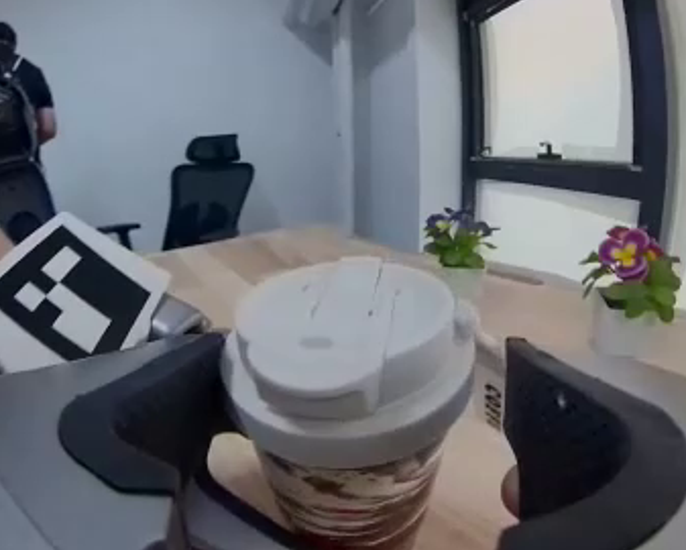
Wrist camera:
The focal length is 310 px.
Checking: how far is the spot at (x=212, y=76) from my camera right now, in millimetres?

1843 millimetres

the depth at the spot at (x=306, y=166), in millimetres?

2299 millimetres

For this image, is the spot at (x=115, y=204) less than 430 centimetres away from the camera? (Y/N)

Y

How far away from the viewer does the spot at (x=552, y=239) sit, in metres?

1.089 metres

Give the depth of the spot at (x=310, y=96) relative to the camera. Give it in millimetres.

2101 millimetres

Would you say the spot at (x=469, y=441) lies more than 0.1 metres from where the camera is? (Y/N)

Y

